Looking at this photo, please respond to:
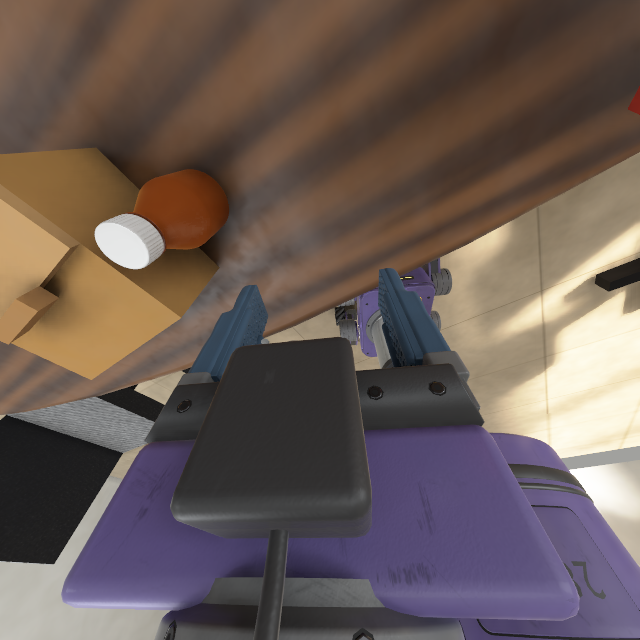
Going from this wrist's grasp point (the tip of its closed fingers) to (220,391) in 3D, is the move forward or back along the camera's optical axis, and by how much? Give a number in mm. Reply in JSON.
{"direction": "back", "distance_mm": 108}

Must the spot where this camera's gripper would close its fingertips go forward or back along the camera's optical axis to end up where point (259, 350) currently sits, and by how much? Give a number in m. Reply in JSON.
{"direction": "back", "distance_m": 0.101}

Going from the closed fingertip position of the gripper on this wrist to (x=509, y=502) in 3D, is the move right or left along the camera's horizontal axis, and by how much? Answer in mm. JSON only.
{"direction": "right", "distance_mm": 38}

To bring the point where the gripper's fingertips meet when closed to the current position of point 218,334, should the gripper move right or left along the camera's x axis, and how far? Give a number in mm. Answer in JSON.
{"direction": "left", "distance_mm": 51}

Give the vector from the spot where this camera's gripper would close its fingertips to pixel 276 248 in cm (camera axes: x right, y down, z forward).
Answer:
(-4.6, -5.8, 8.4)

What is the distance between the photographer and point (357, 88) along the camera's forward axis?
0.537ft

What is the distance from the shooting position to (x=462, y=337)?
1343 millimetres

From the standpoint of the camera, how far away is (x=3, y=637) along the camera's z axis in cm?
207.7

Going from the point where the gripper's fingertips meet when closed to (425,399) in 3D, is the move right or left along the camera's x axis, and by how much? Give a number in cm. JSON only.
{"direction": "right", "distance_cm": 3.0}

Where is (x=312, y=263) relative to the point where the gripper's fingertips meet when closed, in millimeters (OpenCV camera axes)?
(-8, -45, 94)

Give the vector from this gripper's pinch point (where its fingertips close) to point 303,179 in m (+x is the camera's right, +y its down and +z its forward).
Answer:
(-0.014, -0.107, 0.043)

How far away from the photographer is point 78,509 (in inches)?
39.07

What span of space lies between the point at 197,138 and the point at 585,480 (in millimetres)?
4514

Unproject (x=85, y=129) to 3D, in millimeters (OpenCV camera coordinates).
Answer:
(-187, -152, 180)

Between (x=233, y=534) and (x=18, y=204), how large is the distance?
20.8 cm

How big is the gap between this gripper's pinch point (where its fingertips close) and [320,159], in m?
0.12

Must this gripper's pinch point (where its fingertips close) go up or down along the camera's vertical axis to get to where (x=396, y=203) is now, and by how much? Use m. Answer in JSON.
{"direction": "up", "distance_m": 0.091}

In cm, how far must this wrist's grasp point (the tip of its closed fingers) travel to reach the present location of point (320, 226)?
10.2

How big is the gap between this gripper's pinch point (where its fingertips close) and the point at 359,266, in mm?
114

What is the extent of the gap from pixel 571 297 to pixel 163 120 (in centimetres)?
171.5
